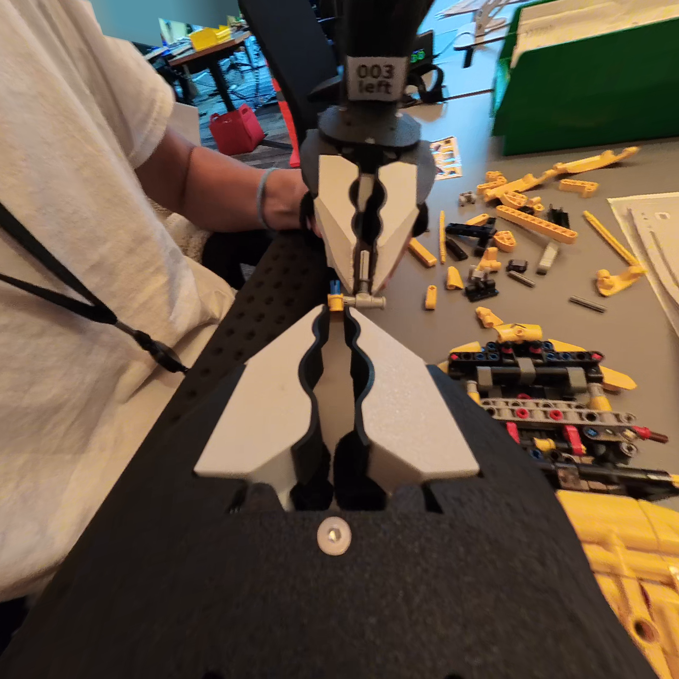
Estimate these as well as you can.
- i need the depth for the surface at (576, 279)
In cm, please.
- Depth: 23.5 cm.
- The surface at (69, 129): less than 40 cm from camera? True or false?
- true
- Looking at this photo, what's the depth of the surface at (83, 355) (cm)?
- That's 21.9 cm.
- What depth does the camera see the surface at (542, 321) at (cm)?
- It's about 22.0 cm away.
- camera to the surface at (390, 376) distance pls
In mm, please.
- About 91 mm from the camera.
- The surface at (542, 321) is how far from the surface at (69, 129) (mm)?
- 373 mm or so.
